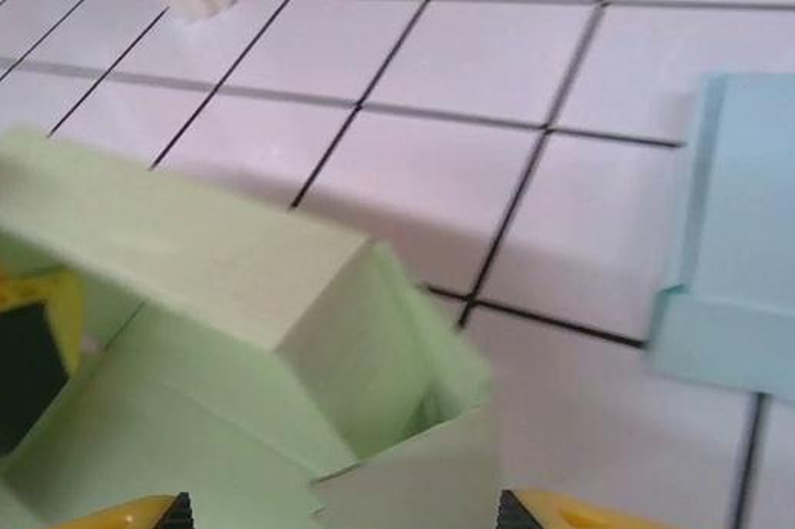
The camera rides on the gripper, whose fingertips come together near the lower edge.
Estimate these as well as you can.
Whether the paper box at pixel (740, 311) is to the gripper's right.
Yes

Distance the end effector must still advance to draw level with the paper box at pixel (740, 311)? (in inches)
About 3.3 inches

